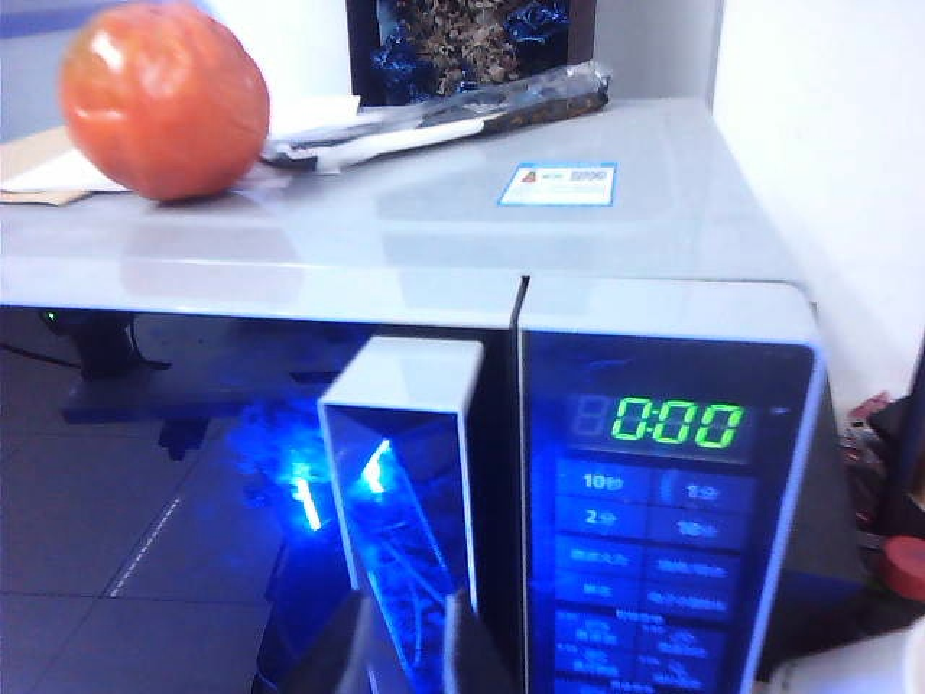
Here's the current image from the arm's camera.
Question: If my eyes are on the orange at (164, 99) and I'm where the camera is, should I glance left or right to spot the dark plastic packet at (435, 117)?
Answer: right

Question: Suppose someone exchanges the positions of the dark plastic packet at (435, 117) and the orange at (164, 99); where would the dark plastic packet at (435, 117) sit relative to the orange at (164, 99) in the photo, left or right?
Answer: left

Question: Would the orange at (164, 99) take up more of the picture if it were relocated to the dark plastic packet at (435, 117)'s position?
Answer: no

Question: If a torch held at the camera lights two identical objects, which ends up lit more weakly, the orange at (164, 99) or the dark plastic packet at (435, 117)?
Answer: the dark plastic packet

